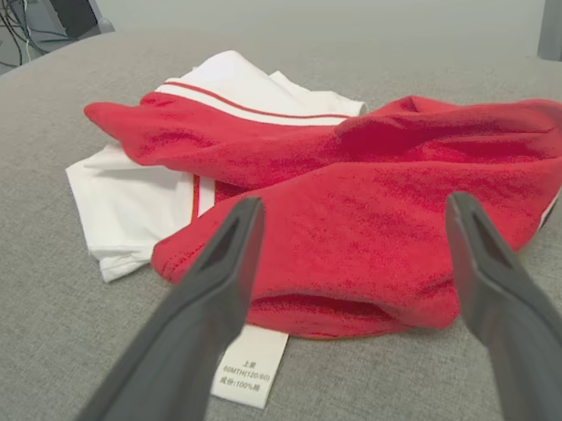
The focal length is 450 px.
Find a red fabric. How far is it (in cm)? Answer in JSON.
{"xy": [352, 180], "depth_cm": 19.3}
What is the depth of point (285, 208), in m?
0.201
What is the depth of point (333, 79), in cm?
39.1
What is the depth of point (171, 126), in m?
0.273
